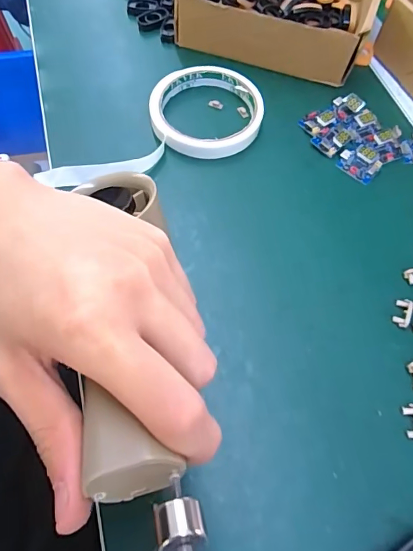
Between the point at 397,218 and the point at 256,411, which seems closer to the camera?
the point at 256,411

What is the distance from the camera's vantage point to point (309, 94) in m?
0.361

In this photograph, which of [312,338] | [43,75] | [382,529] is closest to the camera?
[382,529]

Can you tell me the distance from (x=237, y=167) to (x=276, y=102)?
7.8 cm

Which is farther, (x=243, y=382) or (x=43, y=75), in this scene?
(x=43, y=75)

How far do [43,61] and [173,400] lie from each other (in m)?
0.356

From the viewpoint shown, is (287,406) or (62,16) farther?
(62,16)

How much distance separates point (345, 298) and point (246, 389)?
89mm

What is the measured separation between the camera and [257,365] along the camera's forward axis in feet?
0.891

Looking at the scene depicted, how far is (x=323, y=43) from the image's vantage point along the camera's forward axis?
33.1 cm

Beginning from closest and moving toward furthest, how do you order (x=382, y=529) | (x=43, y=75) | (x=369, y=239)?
(x=382, y=529), (x=369, y=239), (x=43, y=75)

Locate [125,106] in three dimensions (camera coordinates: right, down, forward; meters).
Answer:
(-0.072, -0.151, 0.360)

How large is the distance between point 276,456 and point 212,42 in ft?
1.094

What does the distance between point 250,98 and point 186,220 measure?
127 mm

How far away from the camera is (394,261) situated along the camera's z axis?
0.298 meters

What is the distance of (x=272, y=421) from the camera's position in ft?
0.853

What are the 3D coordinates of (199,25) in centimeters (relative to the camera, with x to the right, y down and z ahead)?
(-0.6, -22.2, 35.2)

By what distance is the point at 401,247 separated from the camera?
0.303 metres

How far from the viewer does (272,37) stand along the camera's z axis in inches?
13.41

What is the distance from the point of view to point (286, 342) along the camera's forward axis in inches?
10.91

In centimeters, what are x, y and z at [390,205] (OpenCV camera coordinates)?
(13.8, -5.4, 31.9)

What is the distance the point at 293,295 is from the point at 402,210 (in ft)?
0.363

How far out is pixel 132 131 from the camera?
354 mm
